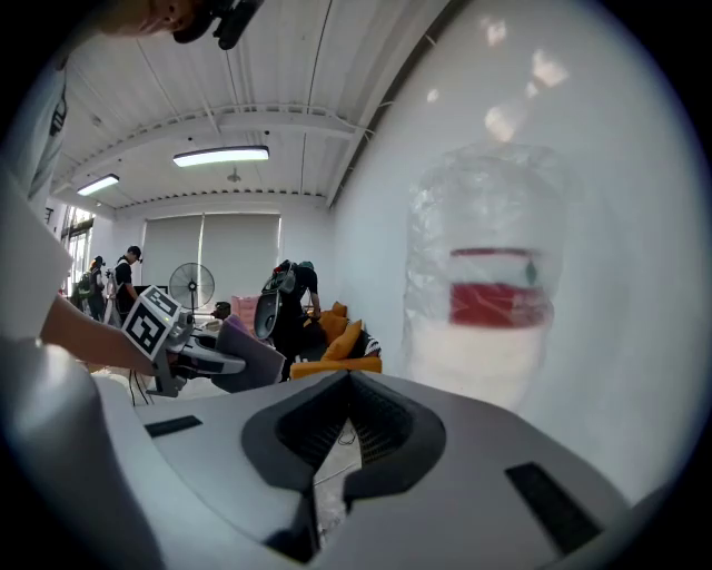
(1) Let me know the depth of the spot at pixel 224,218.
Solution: 298 cm
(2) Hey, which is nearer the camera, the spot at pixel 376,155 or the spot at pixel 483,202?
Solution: the spot at pixel 483,202
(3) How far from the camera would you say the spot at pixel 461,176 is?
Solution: 19 cm
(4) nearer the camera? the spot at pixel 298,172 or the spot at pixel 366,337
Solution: the spot at pixel 366,337
